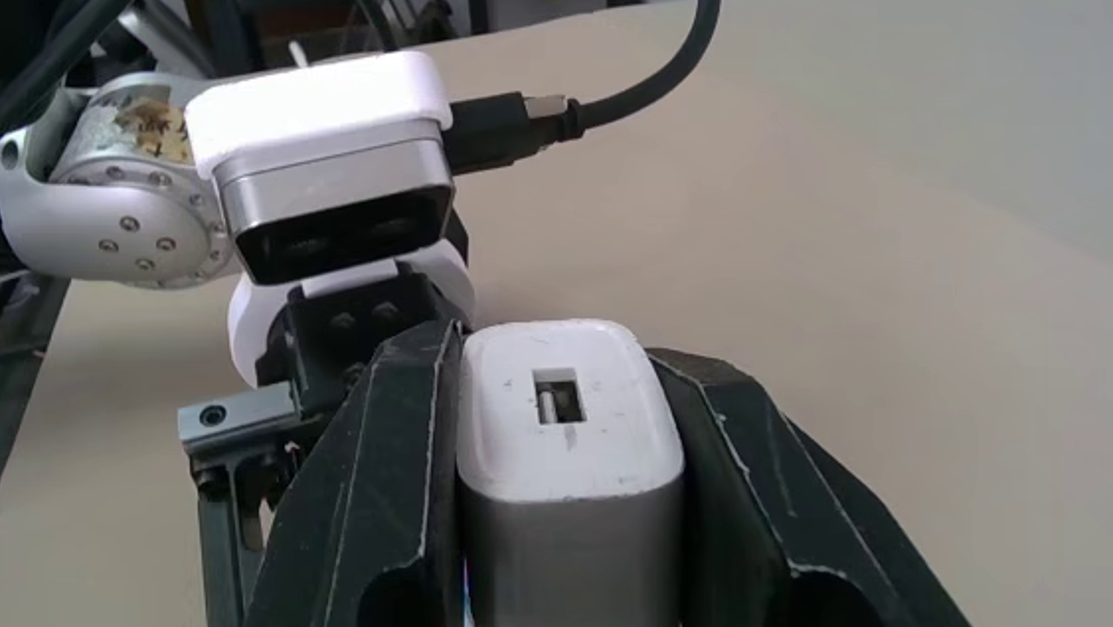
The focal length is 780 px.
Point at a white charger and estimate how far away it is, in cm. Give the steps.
Location: (570, 449)
Edge pixels: (466, 527), (679, 524)
Apparent size = sqrt((679 - 466)**2 + (527 - 524)**2) = 213 px
Physical size ~ 2.1 cm
Distance from the camera = focal length * physical size / apparent size = 780 * 2.1 / 213 = 7.7 cm
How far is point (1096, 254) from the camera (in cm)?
31.6
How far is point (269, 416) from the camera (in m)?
0.167
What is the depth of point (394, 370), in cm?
8.0
